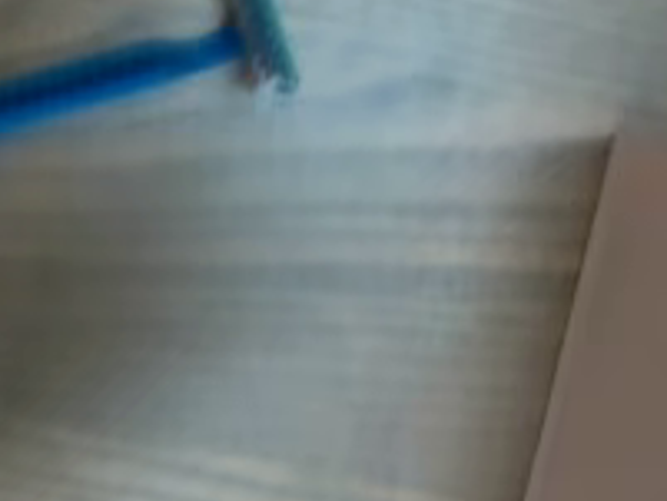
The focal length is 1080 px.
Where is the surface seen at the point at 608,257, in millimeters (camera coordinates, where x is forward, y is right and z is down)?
(300, 73, 2)

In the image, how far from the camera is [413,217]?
0.311 meters

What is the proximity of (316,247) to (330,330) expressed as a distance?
2.4 centimetres

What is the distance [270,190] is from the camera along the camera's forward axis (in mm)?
301

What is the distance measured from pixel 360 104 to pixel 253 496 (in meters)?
0.117

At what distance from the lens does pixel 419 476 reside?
32.4 centimetres

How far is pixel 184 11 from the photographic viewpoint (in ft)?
0.948

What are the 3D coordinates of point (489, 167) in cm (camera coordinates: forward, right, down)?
(31.3, 4.3, -2.3)

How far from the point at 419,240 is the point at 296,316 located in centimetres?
4.1

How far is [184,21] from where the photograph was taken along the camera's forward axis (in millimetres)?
289

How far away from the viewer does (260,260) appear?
30.4 cm

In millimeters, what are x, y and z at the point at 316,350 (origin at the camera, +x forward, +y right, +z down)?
(311, -6, 29)

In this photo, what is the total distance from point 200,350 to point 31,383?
0.160 ft

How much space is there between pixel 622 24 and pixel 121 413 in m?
0.178

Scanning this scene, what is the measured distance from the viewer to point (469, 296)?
318 millimetres

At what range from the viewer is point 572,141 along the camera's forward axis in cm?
31.7

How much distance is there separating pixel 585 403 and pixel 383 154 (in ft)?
0.285

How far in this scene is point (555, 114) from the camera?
0.315m
